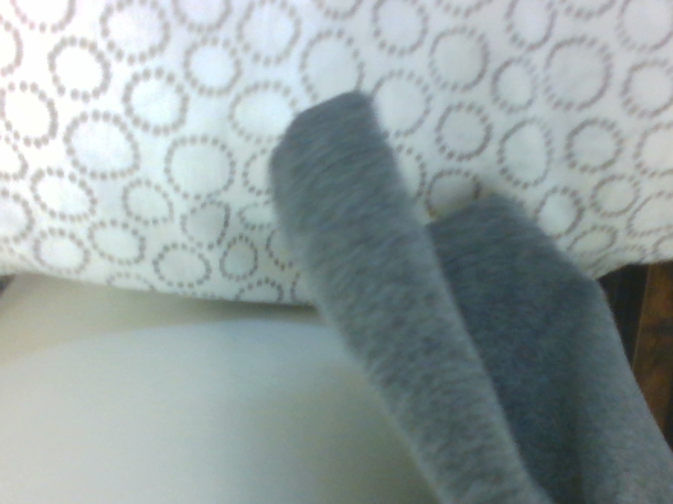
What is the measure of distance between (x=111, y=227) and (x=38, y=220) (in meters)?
0.019

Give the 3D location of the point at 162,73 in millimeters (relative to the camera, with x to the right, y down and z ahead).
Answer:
(-41, -42, 219)

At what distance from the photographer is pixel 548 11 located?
22.3 cm

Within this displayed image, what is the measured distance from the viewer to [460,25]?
0.223 metres

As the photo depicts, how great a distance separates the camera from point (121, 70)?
0.718 feet

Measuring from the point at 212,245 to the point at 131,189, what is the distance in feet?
0.082

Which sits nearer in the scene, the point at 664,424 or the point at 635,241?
the point at 635,241

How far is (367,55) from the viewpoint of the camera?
8.73 inches

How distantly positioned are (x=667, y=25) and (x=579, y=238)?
57 millimetres

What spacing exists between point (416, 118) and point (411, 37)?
19 millimetres

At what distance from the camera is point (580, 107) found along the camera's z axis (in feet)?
0.757

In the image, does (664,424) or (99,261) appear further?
(664,424)

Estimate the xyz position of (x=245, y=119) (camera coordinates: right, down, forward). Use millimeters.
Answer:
(-22, -32, 223)

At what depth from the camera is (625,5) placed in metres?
0.224

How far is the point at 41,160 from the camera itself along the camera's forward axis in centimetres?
22.9

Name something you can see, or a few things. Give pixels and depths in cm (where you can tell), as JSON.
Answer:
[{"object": "grey clothes", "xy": [524, 422]}, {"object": "white patterned bedspread", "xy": [157, 101], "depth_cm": 22.1}]

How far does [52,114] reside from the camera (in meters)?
0.223
